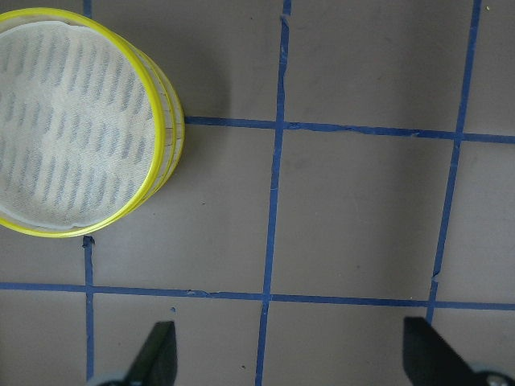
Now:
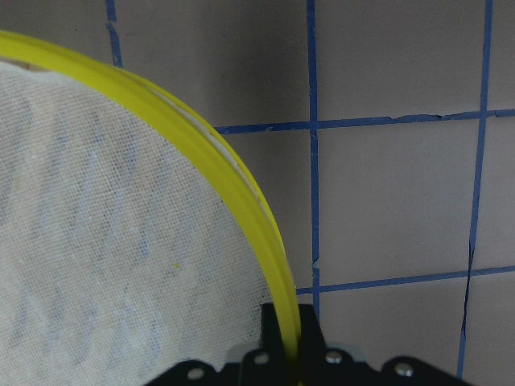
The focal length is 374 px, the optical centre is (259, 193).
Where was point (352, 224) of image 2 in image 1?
[479, 242]
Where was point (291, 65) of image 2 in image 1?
[446, 76]
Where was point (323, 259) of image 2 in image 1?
[444, 273]
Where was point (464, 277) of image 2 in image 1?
out of view
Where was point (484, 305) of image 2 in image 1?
out of view
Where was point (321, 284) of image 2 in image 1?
[437, 299]
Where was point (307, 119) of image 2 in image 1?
[453, 130]
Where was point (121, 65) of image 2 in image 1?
[287, 56]
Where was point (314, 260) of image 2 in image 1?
[434, 273]
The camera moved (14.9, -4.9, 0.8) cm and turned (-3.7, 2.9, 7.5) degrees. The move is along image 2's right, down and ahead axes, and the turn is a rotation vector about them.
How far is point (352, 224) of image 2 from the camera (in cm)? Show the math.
In image 1: (479, 242)
Lens distortion: small
Corrected for the turn = (479, 242) rotated by (3.7, -2.9, -7.5) degrees = (456, 190)
Shift in x = 456 − 352 = 104 px
Pixels from centre = 456 − 259 = 197 px
Depth = (focal length × move right − pixels from centre × move ahead) ÷ shift = (374 × 14.9 − 197 × 0.8) ÷ 104 = (5572.6 − 157.6) ÷ 104 = 5415 ÷ 104 = 52.1 cm
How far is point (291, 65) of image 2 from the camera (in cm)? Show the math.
In image 1: (446, 76)
Lens distortion: small
Corrected for the turn = (446, 76) rotated by (3.7, -2.9, -7.5) degrees = (409, 30)
Shift in x = 409 − 291 = 118 px
Pixels from centre = 409 − 259 = 150 px
Depth = (focal length × move right − pixels from centre × move ahead) ÷ shift = (374 × 14.9 − 150 × 0.8) ÷ 118 = (5572.6 − 120) ÷ 118 = 5452.6 ÷ 118 = 46.2 cm
